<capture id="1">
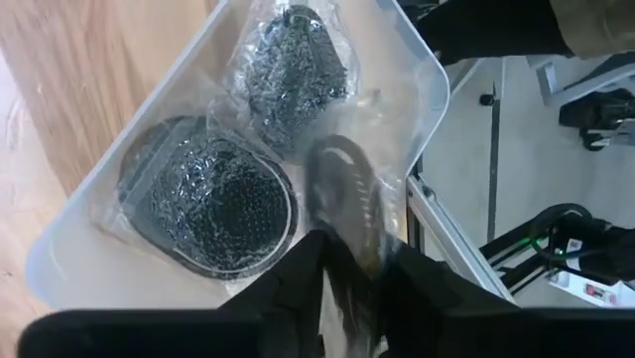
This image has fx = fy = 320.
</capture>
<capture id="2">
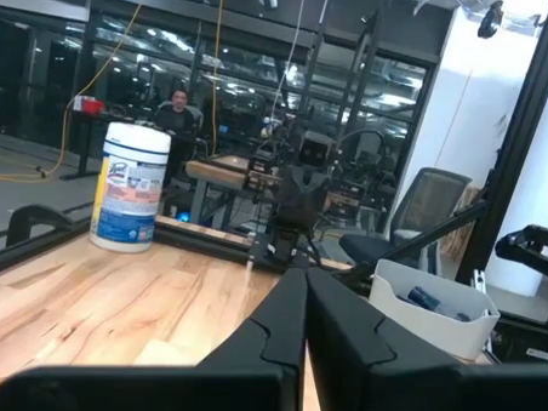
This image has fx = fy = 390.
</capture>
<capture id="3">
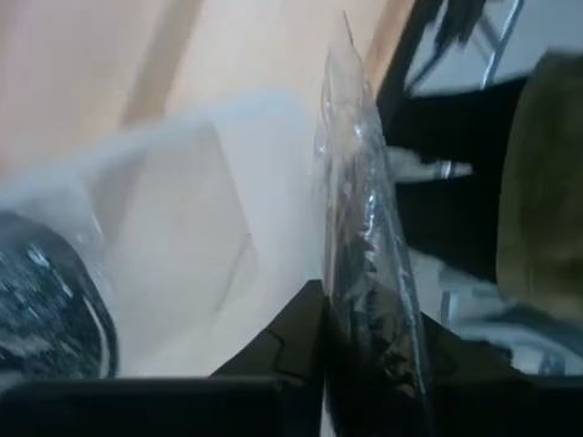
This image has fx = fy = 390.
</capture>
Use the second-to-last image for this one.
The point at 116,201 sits 65.8 centimetres from the camera.
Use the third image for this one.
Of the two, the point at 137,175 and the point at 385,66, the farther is the point at 385,66.
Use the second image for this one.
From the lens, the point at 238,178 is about 207.6 centimetres away.
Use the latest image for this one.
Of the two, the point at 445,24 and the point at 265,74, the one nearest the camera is the point at 265,74.
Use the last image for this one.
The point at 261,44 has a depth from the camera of 20.7 centimetres.
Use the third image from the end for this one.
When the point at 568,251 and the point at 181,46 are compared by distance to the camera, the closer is the point at 181,46.
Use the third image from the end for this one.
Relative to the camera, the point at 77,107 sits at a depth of 15.5 centimetres.
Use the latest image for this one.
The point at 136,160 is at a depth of 18.4 centimetres.
